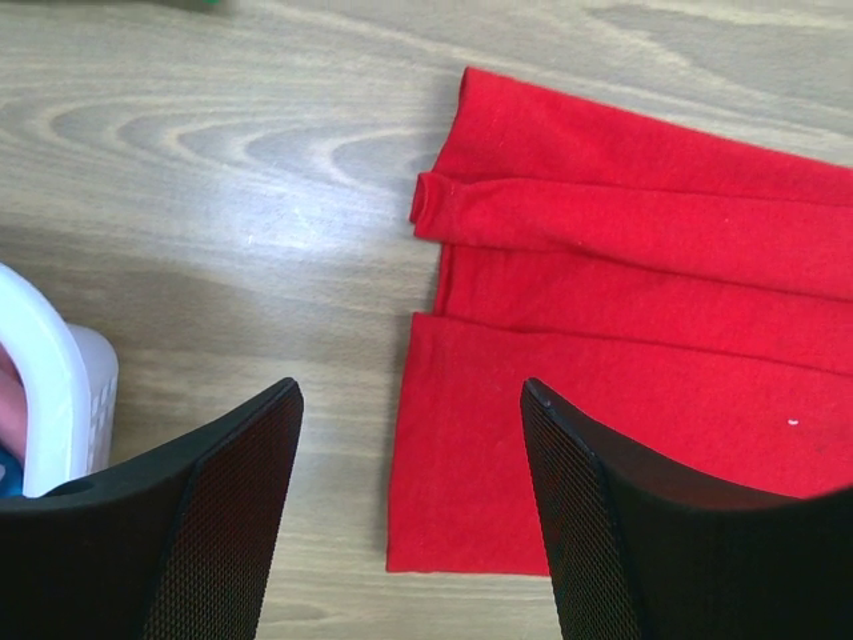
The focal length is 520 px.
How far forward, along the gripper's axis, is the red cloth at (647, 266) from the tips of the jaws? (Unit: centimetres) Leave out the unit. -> 9.3
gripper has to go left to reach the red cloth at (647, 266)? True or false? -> false
